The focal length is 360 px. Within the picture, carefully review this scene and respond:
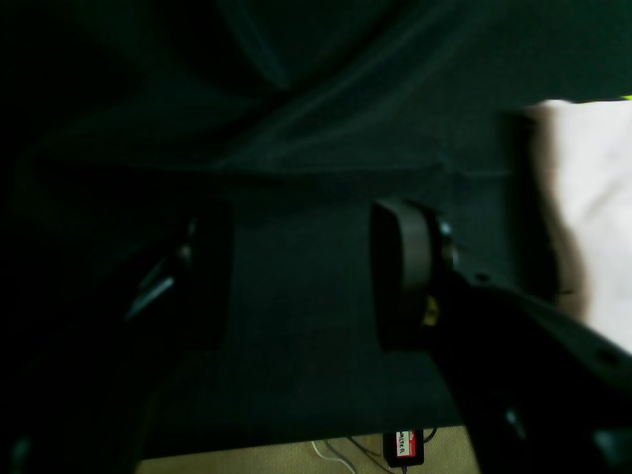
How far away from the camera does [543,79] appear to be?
0.267m

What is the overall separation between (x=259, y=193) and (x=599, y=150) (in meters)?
0.247

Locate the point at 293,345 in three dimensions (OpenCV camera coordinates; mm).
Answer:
(-14, 70, 231)

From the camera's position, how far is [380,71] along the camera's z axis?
242 mm

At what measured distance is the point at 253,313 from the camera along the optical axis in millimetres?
227

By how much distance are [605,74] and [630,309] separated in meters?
0.175

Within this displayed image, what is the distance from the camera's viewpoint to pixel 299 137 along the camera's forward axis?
0.228 metres

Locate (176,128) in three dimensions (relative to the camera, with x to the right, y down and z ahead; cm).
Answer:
(-8.3, -6.5, 21.2)

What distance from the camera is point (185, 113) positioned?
0.213 m

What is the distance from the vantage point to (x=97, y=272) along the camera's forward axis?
0.208m

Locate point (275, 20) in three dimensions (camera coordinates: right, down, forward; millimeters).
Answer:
(-26, -136, 225)

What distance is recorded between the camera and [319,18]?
232mm

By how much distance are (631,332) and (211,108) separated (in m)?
0.327

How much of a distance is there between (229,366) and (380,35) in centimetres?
23.9

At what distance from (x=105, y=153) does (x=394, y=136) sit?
0.180 meters

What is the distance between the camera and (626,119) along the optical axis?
0.263 meters

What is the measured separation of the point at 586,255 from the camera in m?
0.255

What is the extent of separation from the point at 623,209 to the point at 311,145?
23.3cm
